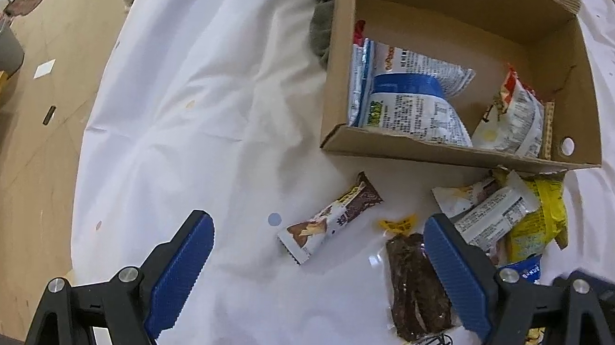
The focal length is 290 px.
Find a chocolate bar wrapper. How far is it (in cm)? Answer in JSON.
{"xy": [333, 218], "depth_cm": 20.5}
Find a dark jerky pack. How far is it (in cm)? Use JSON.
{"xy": [417, 298], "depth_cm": 18.7}
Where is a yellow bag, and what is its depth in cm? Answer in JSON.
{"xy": [538, 221], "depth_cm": 19.2}
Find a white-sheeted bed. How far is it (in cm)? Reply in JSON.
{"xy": [223, 81], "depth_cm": 26.6}
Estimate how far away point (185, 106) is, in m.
0.250
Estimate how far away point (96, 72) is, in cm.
84.2
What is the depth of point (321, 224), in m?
0.203
